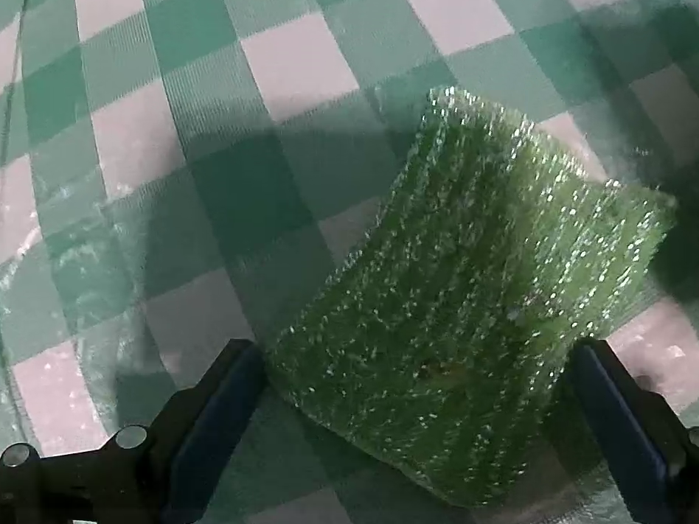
Prompt: What's the minimum gripper opening that fits around the glittery green sponge cloth near (470, 300)? Give it in m.
Response: About 0.063 metres.

Prompt: How far is the glittery green sponge cloth near (470, 300) from me, looking through this camera? Give it in m.
Response: About 0.114 metres.

Prompt: Camera distance of the green-and-white checked table near (287, 35)? Give it in m.
Response: About 0.139 metres.

Prompt: How far is the glittery green sponge cloth near (470, 300) to the green-and-white checked table near (287, 35)? Give it in m.
Response: About 0.104 metres.

